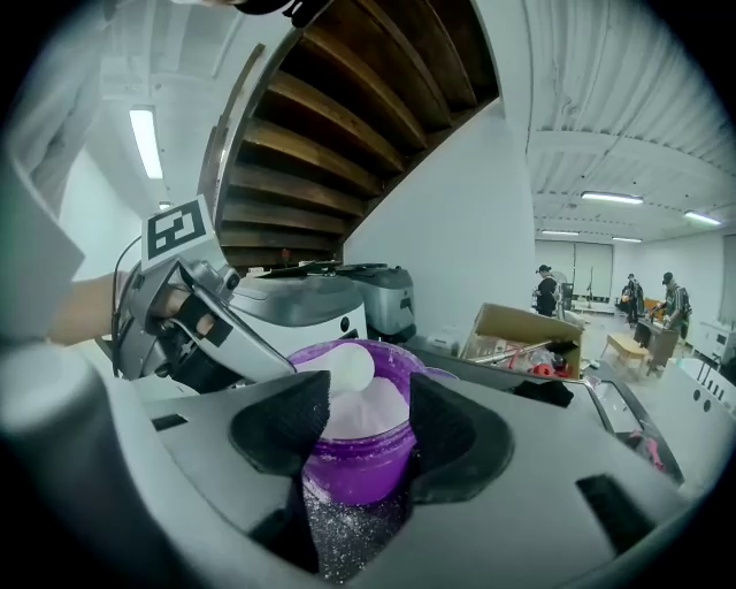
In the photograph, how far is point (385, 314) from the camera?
1078 mm

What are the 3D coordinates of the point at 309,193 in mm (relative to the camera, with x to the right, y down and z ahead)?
(-439, -716, 1178)

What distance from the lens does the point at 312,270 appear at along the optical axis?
1.953 feet

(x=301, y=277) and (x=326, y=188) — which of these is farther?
(x=326, y=188)

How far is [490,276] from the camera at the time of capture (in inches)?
44.71

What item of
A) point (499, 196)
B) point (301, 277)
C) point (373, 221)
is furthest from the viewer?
point (373, 221)

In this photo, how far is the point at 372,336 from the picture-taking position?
1113mm

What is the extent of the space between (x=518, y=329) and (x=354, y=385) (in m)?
0.95

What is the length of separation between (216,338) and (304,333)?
379 millimetres

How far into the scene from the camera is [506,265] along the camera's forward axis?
105.8 centimetres

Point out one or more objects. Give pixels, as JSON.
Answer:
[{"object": "tub", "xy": [357, 460]}]

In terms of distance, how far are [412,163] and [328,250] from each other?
1.25 metres

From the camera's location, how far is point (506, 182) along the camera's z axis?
0.95 metres

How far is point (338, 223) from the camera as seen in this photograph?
1717 mm

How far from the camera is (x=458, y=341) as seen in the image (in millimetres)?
990

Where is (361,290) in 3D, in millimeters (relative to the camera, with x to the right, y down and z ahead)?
(-42, 10, 1103)

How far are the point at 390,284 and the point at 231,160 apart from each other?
1.15 meters

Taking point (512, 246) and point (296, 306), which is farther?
point (512, 246)
